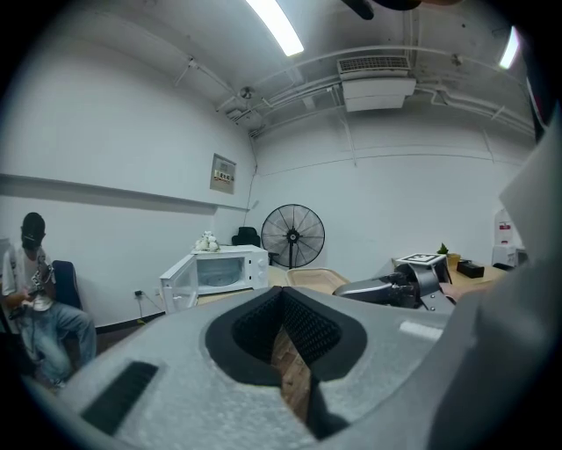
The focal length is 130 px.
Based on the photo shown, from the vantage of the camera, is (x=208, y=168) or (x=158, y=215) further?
(x=208, y=168)

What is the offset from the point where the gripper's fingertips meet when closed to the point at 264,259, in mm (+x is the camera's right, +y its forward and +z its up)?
(-111, 697, -174)

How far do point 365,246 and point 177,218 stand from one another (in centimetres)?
245.7

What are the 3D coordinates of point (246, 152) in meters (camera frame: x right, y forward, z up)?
(-0.657, 2.281, 1.335)

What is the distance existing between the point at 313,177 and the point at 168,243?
2177mm

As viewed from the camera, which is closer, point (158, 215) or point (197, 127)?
point (158, 215)

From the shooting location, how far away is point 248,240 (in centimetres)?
217.2

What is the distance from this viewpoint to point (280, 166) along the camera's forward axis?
2.25 m

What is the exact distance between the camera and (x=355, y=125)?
1647 mm

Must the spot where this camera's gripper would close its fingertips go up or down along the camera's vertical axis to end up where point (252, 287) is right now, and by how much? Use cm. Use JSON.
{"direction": "down", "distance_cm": 36.5}

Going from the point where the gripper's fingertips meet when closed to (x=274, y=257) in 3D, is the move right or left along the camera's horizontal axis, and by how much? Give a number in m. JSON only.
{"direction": "left", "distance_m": 0.096}

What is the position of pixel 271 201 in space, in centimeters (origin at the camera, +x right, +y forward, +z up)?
(-16.6, 230.5, 38.2)

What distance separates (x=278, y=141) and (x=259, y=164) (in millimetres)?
585

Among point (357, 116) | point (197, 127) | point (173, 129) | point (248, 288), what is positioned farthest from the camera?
point (357, 116)

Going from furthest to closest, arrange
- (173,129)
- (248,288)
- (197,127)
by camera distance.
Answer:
(197,127), (173,129), (248,288)

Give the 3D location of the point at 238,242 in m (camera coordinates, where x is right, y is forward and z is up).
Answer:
(-0.675, 2.025, -0.296)

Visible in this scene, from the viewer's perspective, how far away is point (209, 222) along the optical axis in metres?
1.81

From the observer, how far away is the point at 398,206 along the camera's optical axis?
142.3cm

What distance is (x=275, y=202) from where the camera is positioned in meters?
2.27

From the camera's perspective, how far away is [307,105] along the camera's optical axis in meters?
1.77

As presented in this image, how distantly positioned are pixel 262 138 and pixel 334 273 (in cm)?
287.6

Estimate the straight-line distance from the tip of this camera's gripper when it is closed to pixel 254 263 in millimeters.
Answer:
732

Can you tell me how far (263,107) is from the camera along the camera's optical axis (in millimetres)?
1722

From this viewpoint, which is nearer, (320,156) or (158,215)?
(158,215)

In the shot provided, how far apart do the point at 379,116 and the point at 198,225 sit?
3187 mm

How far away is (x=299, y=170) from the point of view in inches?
82.40

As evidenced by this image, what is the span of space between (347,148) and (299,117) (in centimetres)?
101.8
